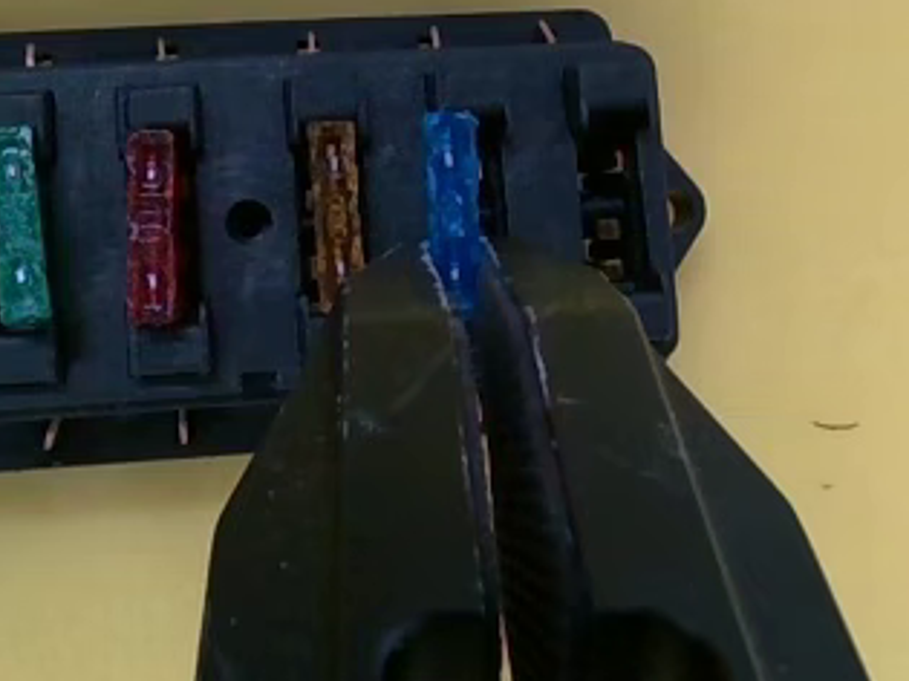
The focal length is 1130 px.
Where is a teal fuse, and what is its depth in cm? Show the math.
Location: (21, 278)
Edges: (6, 125), (25, 326)
Size in pixels = sqrt((25 - 6)**2 + (326 - 125)**2) = 202 px
Actual size ~ 2.1 cm
Depth = focal length * actual size / size in pixels = 1130 * 2.1 / 202 = 11.7 cm
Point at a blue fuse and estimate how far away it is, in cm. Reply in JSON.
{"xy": [451, 134], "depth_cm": 11.2}
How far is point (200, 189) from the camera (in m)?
0.12
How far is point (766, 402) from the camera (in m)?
0.15
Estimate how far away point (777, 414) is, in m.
0.15
